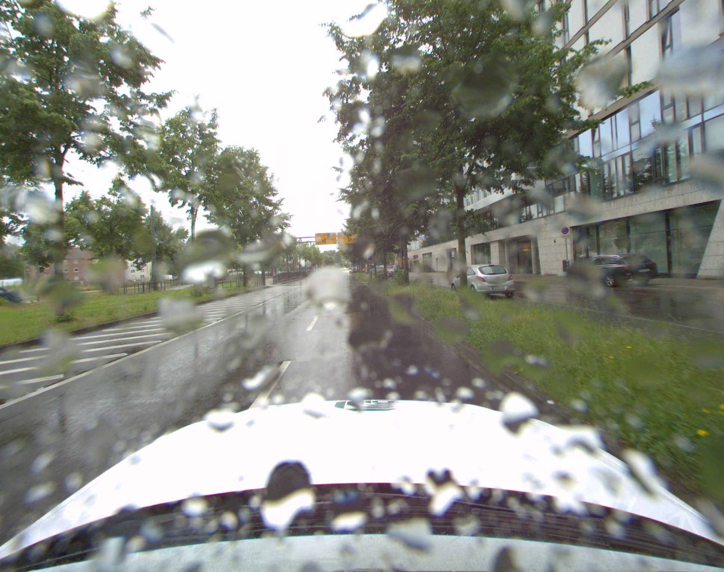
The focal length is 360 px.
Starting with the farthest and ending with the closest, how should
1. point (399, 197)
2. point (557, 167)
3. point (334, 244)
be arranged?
point (334, 244)
point (399, 197)
point (557, 167)

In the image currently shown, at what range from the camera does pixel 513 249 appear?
39202 mm

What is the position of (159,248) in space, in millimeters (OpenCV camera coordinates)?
(-32665, -5961, 57764)

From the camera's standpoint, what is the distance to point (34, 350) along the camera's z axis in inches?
300

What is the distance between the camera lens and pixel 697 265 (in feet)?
58.2

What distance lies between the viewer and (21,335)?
883 cm

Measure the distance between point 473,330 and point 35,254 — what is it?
4697 cm

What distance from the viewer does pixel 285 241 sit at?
50786 mm

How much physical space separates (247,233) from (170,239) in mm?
37855

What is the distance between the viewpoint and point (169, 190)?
60.0 ft

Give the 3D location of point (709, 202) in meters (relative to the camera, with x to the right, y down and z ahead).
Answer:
(15.84, -3.79, 16.44)

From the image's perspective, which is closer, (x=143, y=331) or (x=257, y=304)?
(x=143, y=331)

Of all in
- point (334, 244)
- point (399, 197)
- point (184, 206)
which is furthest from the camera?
point (334, 244)

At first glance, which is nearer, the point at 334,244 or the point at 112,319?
the point at 112,319

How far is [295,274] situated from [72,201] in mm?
32059

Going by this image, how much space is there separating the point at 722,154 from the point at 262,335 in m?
20.9

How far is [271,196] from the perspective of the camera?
2877cm

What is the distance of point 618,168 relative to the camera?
70.7ft

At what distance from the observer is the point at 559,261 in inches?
1102

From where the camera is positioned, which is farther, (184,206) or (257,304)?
(184,206)

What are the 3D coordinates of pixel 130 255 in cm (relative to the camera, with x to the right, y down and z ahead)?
(-3337, -430, 5178)

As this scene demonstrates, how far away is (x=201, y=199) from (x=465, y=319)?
18.2 m

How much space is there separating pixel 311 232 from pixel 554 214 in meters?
35.0
